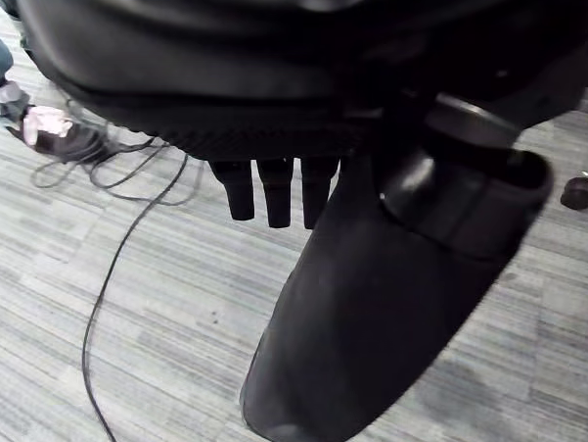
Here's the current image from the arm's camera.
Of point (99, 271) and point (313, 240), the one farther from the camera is point (99, 271).
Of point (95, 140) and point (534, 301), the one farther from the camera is point (95, 140).
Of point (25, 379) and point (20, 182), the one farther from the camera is point (20, 182).
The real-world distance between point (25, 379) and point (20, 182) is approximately 56.4 centimetres.
